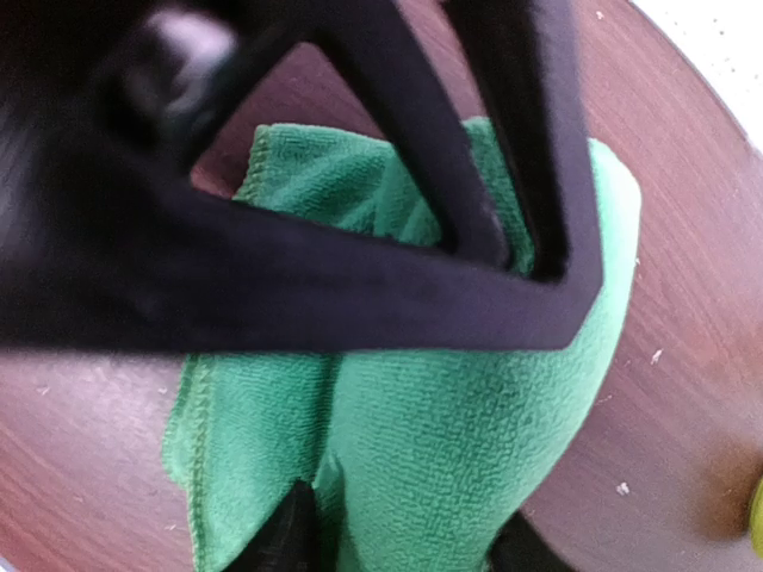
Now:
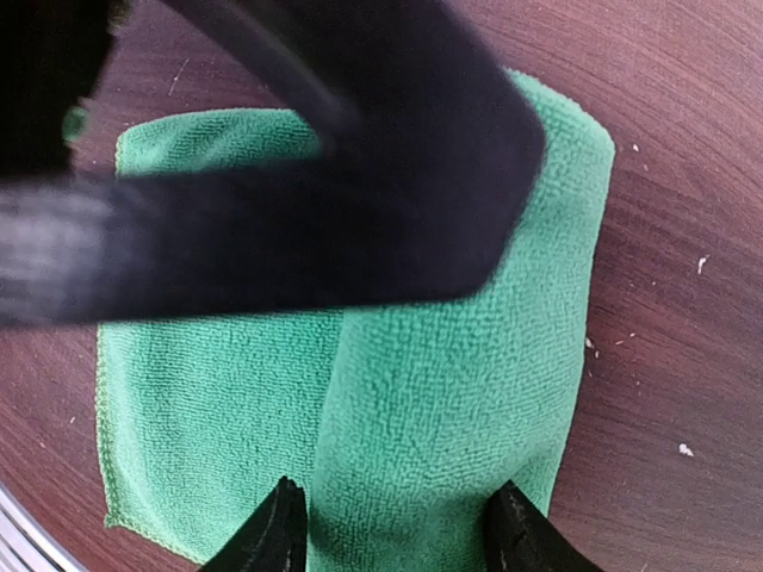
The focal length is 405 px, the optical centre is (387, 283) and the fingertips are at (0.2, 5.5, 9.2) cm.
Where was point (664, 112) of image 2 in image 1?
[659, 238]
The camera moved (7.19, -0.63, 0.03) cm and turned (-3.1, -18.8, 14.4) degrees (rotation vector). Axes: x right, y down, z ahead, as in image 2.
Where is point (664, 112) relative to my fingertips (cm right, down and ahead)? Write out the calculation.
Same point in image 1: (659, 238)
Lens distortion: large, but it mostly cancels out here
Corrected for the turn = (659, 238) rotated by (3.1, 18.8, -14.4) degrees = (889, 83)
Disparity in x = 889 - 664 = 225 px
Pixels from centre = 889 - 387 = 502 px
Depth = (focal length * move right - pixels from centre * move ahead) / disparity = (405 * 7.19 - 502 * 0.03) / 225 = (2911.95 - 15.06) / 225 = 2896.89 / 225 = 12.9 cm
Right of the camera ~ 11.4 cm
Down from the camera ~ -7.1 cm
From the fingertips = (right, down, depth) - fingertips = (11.4, -7.1, 12.9) - (0.2, 5.5, 9.2) = (11.2, -12.6, 3.7) cm
Between the fingers? no
